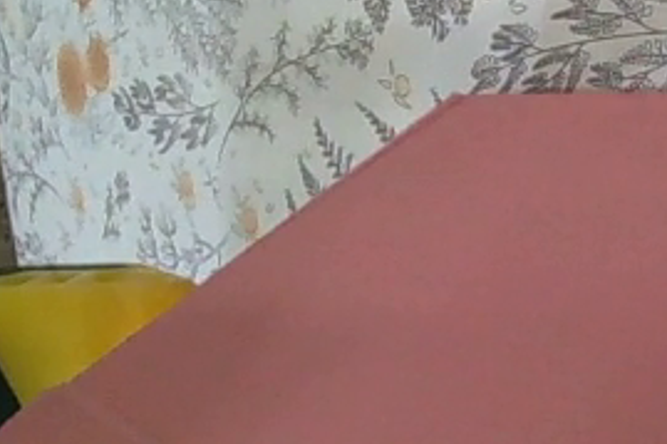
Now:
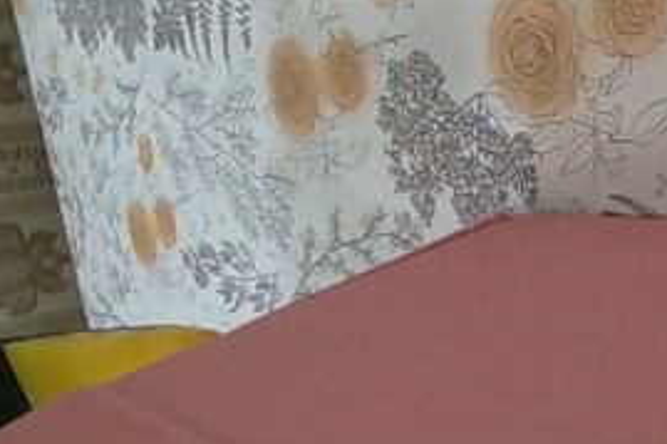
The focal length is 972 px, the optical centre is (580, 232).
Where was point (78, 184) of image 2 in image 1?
[6, 33]
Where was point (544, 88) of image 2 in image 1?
out of view
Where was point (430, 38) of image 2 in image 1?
out of view
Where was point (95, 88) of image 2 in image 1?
out of view
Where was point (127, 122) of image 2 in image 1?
out of view
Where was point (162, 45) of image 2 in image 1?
out of view
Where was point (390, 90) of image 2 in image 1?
out of view
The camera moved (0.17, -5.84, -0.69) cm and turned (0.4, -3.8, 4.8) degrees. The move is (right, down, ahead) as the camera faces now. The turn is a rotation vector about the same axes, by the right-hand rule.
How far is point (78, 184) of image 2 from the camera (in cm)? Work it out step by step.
Same point in image 1: (6, 33)
Lens distortion: too large to triangulate
Depth by eye ≈ 61.4 cm
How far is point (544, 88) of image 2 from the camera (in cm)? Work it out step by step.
Same point in image 1: out of view, so can't triangulate
Depth by eye ≈ 28.4 cm
